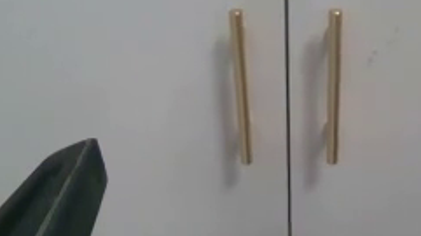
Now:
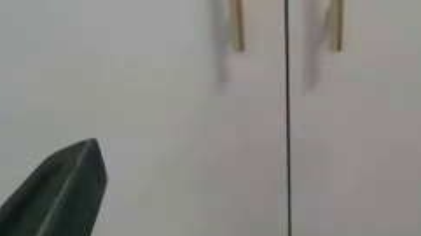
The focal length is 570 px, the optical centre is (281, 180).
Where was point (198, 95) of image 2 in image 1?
[209, 192]
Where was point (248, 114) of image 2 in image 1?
[254, 208]
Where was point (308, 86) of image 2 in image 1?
[307, 185]
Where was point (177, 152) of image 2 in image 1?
out of view
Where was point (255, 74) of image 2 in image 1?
[261, 175]
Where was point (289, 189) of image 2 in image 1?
out of view
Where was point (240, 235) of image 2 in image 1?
out of view
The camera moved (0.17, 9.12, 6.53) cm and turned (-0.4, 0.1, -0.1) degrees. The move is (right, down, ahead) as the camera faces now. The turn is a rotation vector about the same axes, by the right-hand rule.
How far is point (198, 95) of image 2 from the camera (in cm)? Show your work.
Match in image 1: (209, 192)
Lens distortion: small
Corrected for the turn = (209, 192) rotated by (0.4, -0.1, 0.1) degrees = (208, 188)
Parallax in y = 188 - 95 = 93 px
Pixels from centre = 188 - 180 = 8 px
Depth = (focal length * move down - pixels from centre * move ahead) / parallax = (570 * 9.12 - 8 * 6.53) / 93 = (5198.4 - 52.24) / 93 = 5146.16 / 93 = 55.3 cm
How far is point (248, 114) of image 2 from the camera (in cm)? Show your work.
Match in image 1: (254, 208)
Lens distortion: small
Corrected for the turn = (254, 208) rotated by (0.4, -0.1, 0.1) degrees = (253, 204)
Parallax in y = 204 - 114 = 90 px
Pixels from centre = 204 - 180 = 24 px
Depth = (focal length * move down - pixels from centre * move ahead) / parallax = (570 * 9.12 - 24 * 6.53) / 90 = (5198.4 - 156.72) / 90 = 5041.68 / 90 = 56.0 cm
